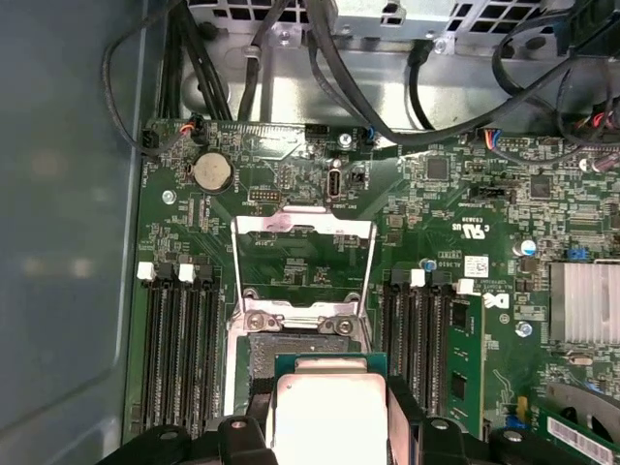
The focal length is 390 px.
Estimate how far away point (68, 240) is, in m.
0.152
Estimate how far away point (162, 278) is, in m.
0.194
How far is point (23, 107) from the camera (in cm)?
12.4
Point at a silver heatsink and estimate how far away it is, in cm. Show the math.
Location: (584, 288)
Opposite edges: (585, 263), (585, 342)
Size in pixels = 342 - 263 = 79 px
Physical size ≈ 4.1 cm
Depth = focal length * physical size / size in pixels = 390 * 4.1 / 79 = 20.2 cm
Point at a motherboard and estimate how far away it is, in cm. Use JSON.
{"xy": [447, 257], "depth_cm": 20.8}
